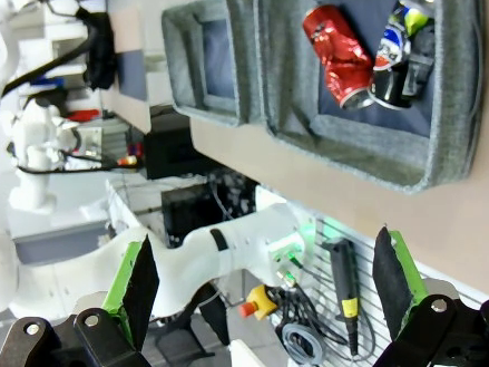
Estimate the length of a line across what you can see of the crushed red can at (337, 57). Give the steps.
Real size ≈ 5.3 cm
Endpoints: (322, 64), (364, 47)
Apparent size = √((364 - 322)² + (64 - 47)²) = 45 px
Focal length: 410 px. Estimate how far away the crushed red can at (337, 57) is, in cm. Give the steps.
Distance from the camera = focal length · real size / apparent size = 410 · 5.3 / 45 = 48.3 cm
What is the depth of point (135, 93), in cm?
196.8
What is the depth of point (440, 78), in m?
0.295
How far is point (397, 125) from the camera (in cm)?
43.8
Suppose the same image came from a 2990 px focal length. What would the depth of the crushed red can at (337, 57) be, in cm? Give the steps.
Distance from the camera = focal length · real size / apparent size = 2990 · 5.3 / 45 = 352.2 cm
